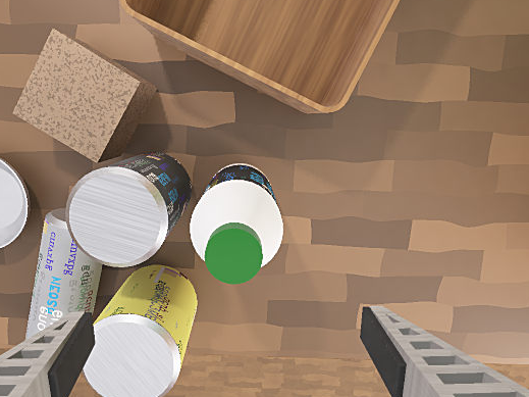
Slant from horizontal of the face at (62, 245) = 1°
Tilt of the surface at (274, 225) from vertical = 26°
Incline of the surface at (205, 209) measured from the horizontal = 64°
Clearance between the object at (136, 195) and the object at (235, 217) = 1.4 centimeters
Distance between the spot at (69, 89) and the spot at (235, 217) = 16.9 centimeters
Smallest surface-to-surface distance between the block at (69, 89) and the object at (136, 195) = 0.9 centimeters
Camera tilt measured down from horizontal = 79°
